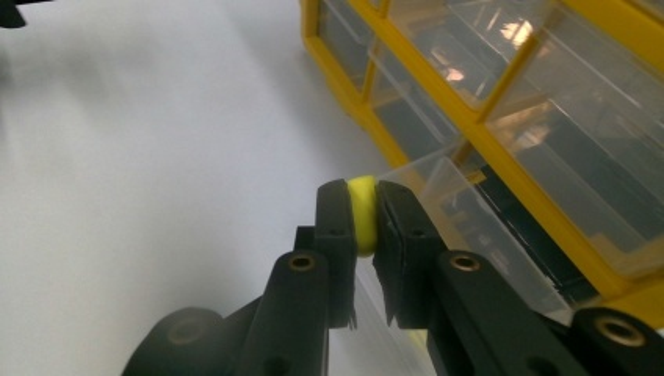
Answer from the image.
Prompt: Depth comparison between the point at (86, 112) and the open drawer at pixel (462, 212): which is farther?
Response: The point at (86, 112)

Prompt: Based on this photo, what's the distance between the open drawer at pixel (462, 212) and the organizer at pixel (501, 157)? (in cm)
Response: About 4.6 cm

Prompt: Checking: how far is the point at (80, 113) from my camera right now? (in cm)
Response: About 34.7 cm

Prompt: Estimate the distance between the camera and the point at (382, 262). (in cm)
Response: About 8.8 cm

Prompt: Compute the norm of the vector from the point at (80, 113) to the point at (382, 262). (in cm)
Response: About 38.7 cm

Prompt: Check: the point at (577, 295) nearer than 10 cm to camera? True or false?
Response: False

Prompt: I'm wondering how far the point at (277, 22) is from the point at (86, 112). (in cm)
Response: About 25.0 cm

